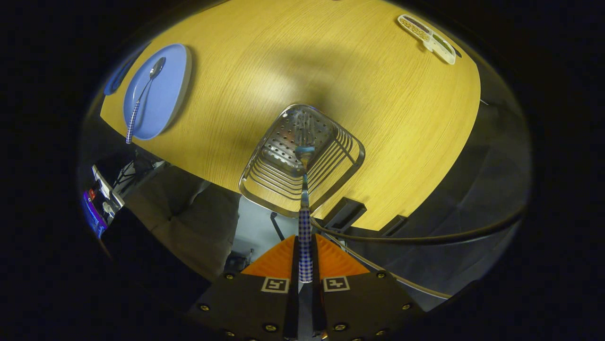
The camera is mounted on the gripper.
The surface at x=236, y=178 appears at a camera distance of 244 millimetres.
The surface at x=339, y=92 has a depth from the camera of 172 millimetres.
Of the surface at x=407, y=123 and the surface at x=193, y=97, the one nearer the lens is the surface at x=193, y=97.
